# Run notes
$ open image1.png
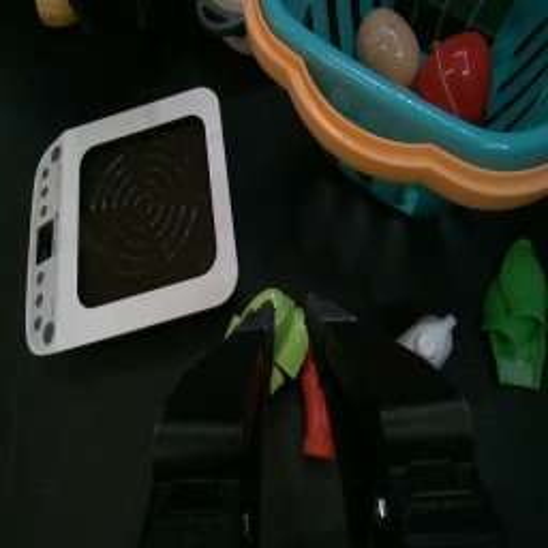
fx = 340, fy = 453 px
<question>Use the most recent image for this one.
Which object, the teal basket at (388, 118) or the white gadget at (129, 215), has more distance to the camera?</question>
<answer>the white gadget</answer>
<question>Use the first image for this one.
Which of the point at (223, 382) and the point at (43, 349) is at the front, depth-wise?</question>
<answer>the point at (223, 382)</answer>
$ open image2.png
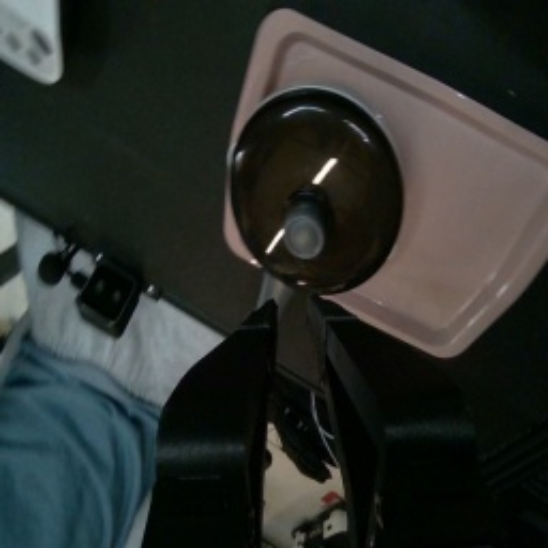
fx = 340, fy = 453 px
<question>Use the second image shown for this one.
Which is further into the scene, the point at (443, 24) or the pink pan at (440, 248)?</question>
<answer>the pink pan at (440, 248)</answer>
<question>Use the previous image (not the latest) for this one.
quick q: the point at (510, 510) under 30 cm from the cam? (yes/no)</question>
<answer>yes</answer>
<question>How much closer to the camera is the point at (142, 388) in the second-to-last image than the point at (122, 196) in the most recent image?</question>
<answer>5.1 cm</answer>
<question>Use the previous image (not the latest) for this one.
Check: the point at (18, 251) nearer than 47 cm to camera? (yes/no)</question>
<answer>yes</answer>
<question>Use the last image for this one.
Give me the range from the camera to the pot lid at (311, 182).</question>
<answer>20.7 cm</answer>
